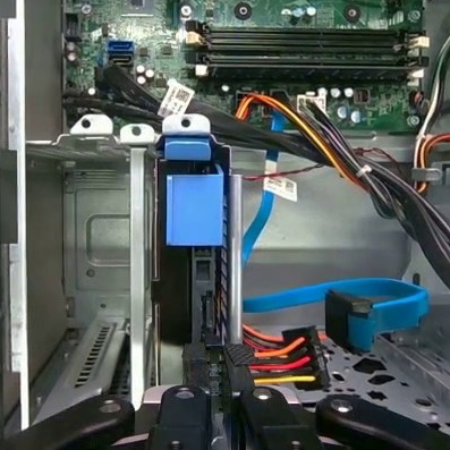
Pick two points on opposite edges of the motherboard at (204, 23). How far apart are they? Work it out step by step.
Actual span ≈ 24.4 cm
Endpoints: (65, 23), (422, 23)
Span in the image = 422 - 65 = 357 px
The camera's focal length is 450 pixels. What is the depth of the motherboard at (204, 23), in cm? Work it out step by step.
Distance from the camera = focal length × actual span / span in the image = 450 × 24.4 / 357 = 30.8 cm
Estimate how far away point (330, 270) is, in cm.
33.0
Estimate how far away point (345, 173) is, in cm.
25.7
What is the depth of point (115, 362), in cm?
24.5
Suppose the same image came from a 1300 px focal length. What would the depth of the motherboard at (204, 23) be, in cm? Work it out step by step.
Distance from the camera = focal length × actual span / span in the image = 1300 × 24.4 / 357 = 88.9 cm
